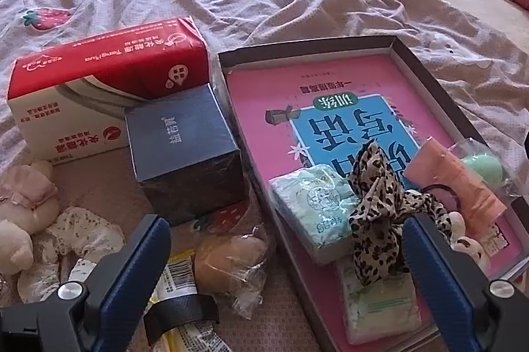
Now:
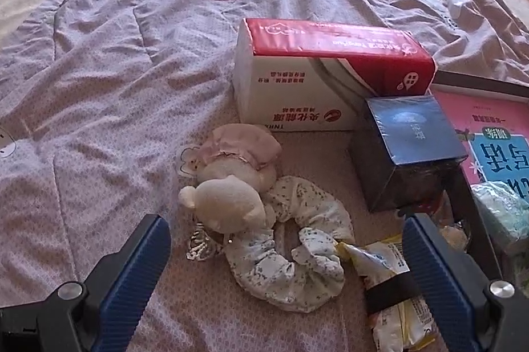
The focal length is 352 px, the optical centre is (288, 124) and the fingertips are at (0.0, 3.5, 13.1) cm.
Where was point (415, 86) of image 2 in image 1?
[190, 78]
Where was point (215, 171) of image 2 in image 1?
out of view
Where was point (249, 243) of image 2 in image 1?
[38, 280]
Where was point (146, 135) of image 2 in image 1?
out of view
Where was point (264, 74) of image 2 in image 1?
[23, 114]
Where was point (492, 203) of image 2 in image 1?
[294, 199]
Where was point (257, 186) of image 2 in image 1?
[28, 226]
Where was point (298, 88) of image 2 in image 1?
[59, 117]
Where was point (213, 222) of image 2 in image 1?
out of view
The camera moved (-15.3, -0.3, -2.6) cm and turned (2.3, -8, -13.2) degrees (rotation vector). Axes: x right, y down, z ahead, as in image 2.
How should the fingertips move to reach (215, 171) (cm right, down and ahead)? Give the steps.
Match in image 1: out of view, so can't triangulate
Estimated depth ~ 24.1 cm
Right of the camera = (x - centre x) * depth / focal length = (215 - 288) * 24.1 / 352 = -5.0 cm
Down from the camera = (y - centre y) * depth / focal length = (171 - 124) * 24.1 / 352 = 3.2 cm
Offset = (right, down, depth) - fingertips = (-5.0, 3.2, 24.1) - (0.0, 3.5, 13.1) = (-5.0, -0.3, 11.0) cm
Between the fingers? no
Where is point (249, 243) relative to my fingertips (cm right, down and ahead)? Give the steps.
Match in image 1: (38, 280)
Lens distortion: too large to triangulate
Estimated depth ~ 23.7 cm
Right of the camera ~ -2.7 cm
Down from the camera ~ 8.5 cm
Offset = (right, down, depth) - fingertips = (-2.7, 8.5, 23.7) - (0.0, 3.5, 13.1) = (-2.7, 5.0, 10.6) cm
Between the fingers? no
